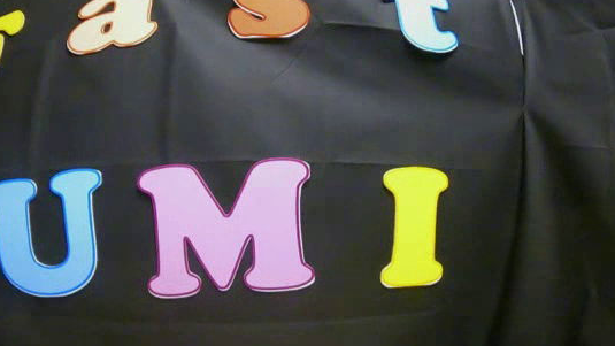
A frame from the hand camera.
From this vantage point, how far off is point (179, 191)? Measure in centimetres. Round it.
77 centimetres

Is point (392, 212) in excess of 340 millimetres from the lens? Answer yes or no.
yes

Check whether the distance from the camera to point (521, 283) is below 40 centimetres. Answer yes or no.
no

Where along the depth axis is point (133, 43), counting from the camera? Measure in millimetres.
821 millimetres

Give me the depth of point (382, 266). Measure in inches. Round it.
32 inches

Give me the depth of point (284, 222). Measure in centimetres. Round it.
79 centimetres

